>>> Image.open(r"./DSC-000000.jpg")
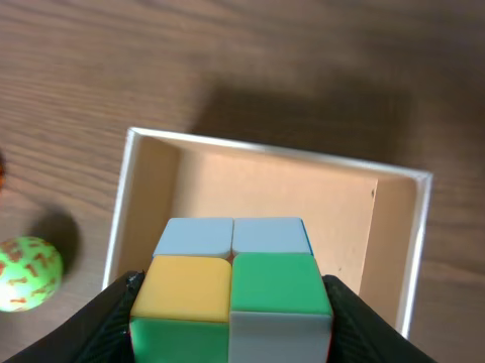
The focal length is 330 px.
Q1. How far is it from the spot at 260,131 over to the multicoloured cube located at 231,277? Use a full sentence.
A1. The distance separating the spot at 260,131 and the multicoloured cube located at 231,277 is roughly 0.225 metres.

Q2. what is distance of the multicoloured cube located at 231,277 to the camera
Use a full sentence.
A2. The multicoloured cube located at 231,277 appears at a camera distance of 0.088 metres.

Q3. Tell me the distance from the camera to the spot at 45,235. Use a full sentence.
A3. Along the camera's viewing axis, the spot at 45,235 is 0.327 metres out.

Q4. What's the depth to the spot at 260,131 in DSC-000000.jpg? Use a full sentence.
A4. The image puts the spot at 260,131 in DSC-000000.jpg at a depth of 0.300 metres.

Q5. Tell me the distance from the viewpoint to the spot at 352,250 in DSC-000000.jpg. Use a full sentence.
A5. Looking through the camera, the spot at 352,250 in DSC-000000.jpg is about 0.287 metres away.

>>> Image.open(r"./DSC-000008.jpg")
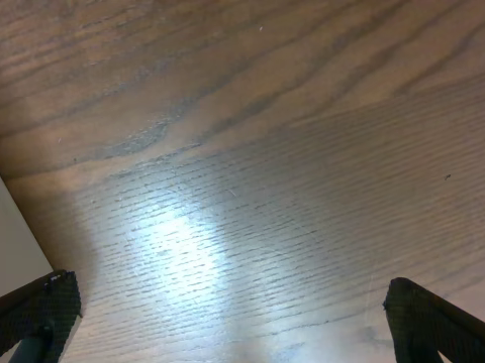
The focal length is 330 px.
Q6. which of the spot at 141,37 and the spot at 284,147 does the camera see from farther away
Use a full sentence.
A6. Comparing the spot at 141,37 with the spot at 284,147, the object at greater depth is the spot at 284,147.

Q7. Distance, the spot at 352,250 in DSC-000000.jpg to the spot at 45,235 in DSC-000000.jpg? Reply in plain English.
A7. Straight-line distance, the spot at 352,250 in DSC-000000.jpg to the spot at 45,235 in DSC-000000.jpg: 0.299 metres.

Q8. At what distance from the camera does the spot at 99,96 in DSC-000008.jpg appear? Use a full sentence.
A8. The distance from the camera to the spot at 99,96 in DSC-000008.jpg is 0.194 metres.

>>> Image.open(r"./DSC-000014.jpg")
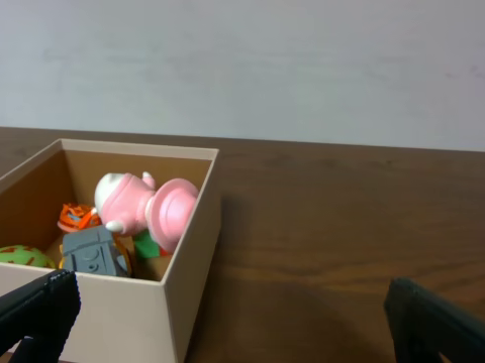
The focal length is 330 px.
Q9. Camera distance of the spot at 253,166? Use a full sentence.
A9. The camera is separated from the spot at 253,166 by 0.521 metres.

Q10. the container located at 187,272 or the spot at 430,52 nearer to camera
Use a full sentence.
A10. Of the spot at 430,52 and the container located at 187,272, the one nearer the lens is the container located at 187,272.

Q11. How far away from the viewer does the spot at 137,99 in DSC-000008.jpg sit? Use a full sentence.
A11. The spot at 137,99 in DSC-000008.jpg is at a depth of 0.196 metres.

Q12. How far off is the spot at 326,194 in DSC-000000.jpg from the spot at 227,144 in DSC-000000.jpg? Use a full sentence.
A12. A string stretched from the spot at 227,144 in DSC-000000.jpg to the spot at 326,194 in DSC-000000.jpg would measure 0.124 metres.

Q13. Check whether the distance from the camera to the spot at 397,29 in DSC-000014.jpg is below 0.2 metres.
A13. no

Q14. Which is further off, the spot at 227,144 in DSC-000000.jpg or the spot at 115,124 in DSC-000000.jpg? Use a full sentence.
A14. Of the spot at 227,144 in DSC-000000.jpg and the spot at 115,124 in DSC-000000.jpg, the one sitting further away is the spot at 115,124 in DSC-000000.jpg.

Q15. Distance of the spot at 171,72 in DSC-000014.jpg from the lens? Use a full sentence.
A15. The spot at 171,72 in DSC-000014.jpg has a depth from the camera of 0.554 metres.

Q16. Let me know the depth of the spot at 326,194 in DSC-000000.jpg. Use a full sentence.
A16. The distance between the lens and the spot at 326,194 in DSC-000000.jpg is 0.290 metres.

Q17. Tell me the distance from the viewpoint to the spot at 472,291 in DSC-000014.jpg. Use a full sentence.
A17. The z-distance from the camera to the spot at 472,291 in DSC-000014.jpg is 0.315 metres.

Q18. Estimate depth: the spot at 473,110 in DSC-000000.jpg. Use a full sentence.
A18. From where the picture was taken, the spot at 473,110 in DSC-000000.jpg is about 0.277 metres away.

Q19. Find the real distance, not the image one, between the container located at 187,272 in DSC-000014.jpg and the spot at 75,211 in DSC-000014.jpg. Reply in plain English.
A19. Straight-line distance, the container located at 187,272 in DSC-000014.jpg to the spot at 75,211 in DSC-000014.jpg: 0.180 metres.

